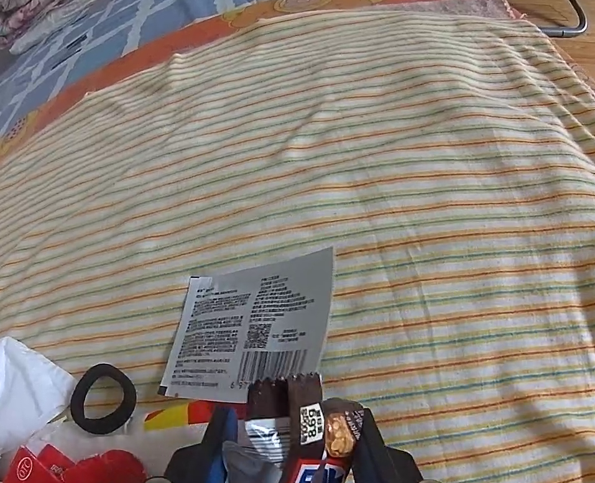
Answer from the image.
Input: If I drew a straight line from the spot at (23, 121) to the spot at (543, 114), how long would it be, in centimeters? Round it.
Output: Estimated: 57 cm.
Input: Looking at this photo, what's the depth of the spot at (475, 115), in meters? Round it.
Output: I'd estimate 0.19 m.
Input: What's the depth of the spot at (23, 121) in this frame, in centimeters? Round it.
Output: It's roughly 42 cm from the lens.
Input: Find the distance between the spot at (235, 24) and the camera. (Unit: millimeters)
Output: Approximately 353 mm.
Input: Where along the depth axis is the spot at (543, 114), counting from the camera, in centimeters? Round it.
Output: 19 cm from the camera.
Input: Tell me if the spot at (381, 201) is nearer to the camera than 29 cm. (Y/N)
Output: Y.
